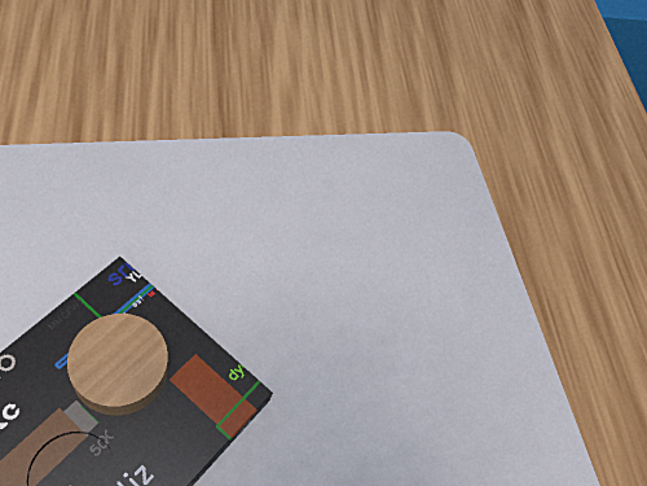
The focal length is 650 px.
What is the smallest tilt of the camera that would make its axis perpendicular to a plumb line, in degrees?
57
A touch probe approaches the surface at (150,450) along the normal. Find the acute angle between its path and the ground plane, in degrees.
90
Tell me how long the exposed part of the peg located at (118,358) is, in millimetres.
12
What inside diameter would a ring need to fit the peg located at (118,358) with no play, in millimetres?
36
